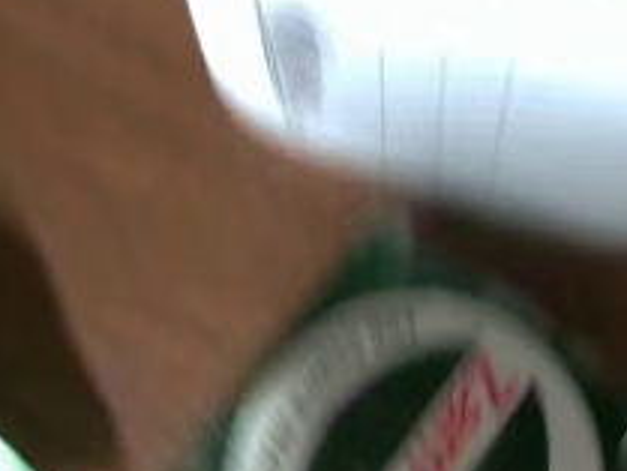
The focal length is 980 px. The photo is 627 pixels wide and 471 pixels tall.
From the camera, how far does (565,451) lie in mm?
170

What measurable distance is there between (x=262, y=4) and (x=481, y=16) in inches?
1.38

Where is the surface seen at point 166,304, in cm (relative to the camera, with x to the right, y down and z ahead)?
(-2.6, 1.2, 18.9)

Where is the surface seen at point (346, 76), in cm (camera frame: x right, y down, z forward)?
(0.6, -2.5, 15.3)

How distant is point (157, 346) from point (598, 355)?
0.265 ft

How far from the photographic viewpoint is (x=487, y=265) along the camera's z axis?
7.14 inches

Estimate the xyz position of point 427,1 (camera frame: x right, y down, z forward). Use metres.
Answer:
(0.016, -0.033, 0.133)

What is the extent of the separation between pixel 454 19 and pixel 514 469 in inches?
3.21

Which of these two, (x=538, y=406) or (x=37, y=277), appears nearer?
(x=538, y=406)

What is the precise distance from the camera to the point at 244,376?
0.600ft

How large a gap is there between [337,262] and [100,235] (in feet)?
0.151

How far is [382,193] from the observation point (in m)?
0.189

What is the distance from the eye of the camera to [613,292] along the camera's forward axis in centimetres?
17.7

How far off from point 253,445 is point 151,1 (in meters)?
0.094

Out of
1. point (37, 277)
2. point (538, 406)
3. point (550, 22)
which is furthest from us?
point (37, 277)

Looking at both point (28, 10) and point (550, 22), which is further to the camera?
point (28, 10)

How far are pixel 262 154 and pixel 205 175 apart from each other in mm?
12

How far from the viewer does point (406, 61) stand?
0.468 ft

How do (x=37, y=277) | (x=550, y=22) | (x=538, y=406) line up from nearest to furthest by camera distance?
(x=550, y=22) < (x=538, y=406) < (x=37, y=277)

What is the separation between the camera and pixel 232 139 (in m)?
0.196

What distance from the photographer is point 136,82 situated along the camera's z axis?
0.203 m

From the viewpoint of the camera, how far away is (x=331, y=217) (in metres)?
0.189
